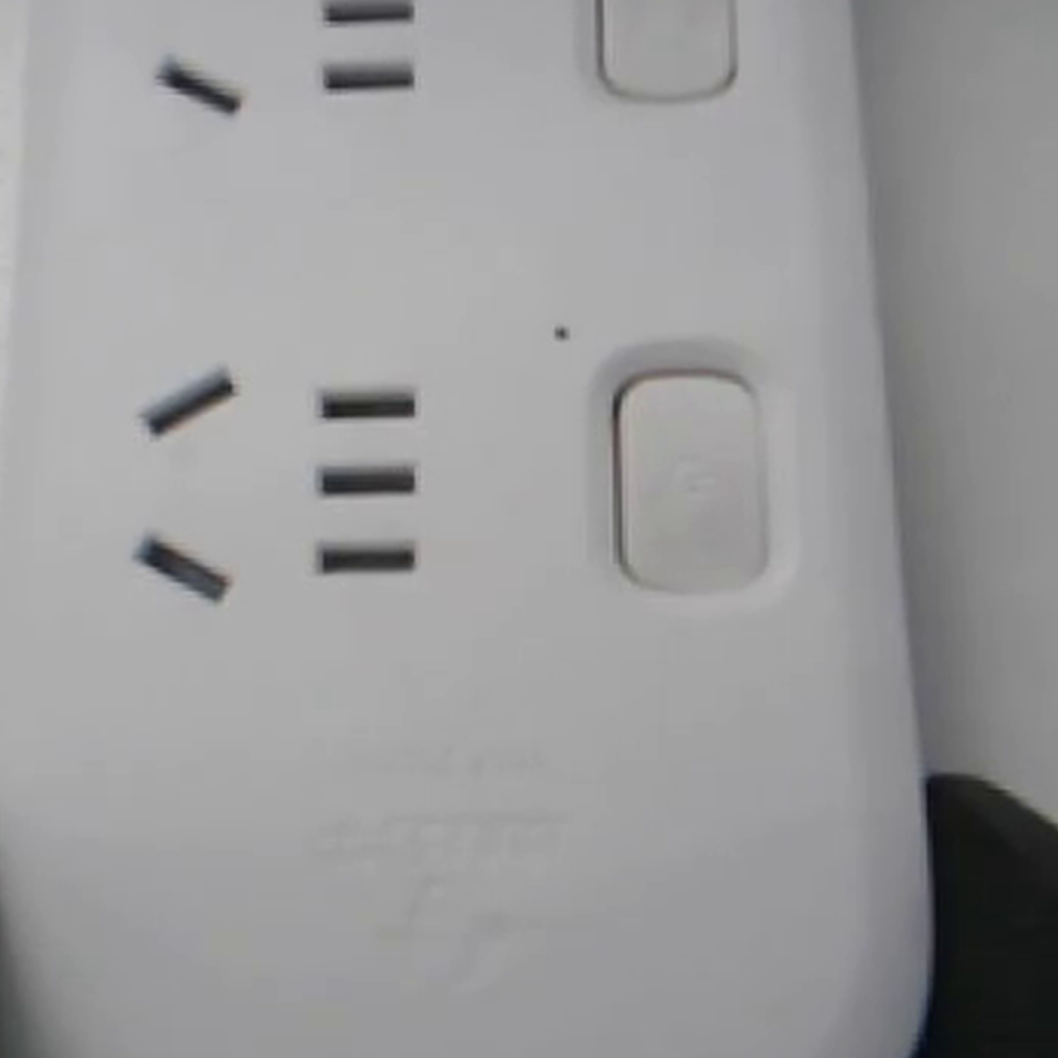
A ruler laid along the switch at pixel <693, 480> would read about 17 millimeters.
The switch at pixel <693, 480> is approximately 11 millimeters in width.
